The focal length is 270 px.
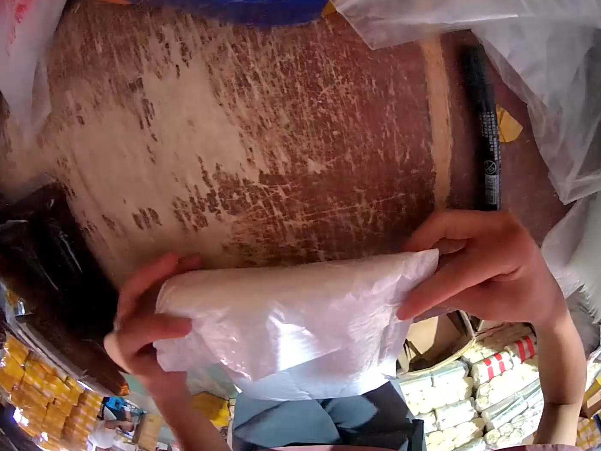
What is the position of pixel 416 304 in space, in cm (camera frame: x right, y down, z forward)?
(6.9, 4.8, 14.2)

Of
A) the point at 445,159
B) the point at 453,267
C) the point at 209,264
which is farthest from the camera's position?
the point at 209,264

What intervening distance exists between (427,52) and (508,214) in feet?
0.366

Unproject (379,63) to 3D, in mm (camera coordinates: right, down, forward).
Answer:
(45, -93, 126)

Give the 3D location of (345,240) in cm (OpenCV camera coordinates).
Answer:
(3.2, 1.1, 18.7)

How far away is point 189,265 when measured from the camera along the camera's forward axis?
0.600ft

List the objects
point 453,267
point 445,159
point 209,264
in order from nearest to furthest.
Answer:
point 453,267 → point 445,159 → point 209,264

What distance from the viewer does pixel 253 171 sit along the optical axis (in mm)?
160

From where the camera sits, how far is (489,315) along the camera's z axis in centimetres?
12.8

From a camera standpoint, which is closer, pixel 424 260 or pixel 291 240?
pixel 424 260

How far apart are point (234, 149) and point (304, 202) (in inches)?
2.21

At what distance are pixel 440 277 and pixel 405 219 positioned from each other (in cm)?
5.4

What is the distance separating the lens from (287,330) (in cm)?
13.8

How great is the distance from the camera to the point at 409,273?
140mm

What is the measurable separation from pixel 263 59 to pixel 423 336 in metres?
1.428

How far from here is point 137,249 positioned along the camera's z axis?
0.589ft

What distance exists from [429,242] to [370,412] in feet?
1.457

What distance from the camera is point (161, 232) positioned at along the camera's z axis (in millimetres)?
176

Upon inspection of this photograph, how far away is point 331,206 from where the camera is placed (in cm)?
17.4

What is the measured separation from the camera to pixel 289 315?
0.450 feet

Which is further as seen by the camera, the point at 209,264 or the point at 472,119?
the point at 209,264

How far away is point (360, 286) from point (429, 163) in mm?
94
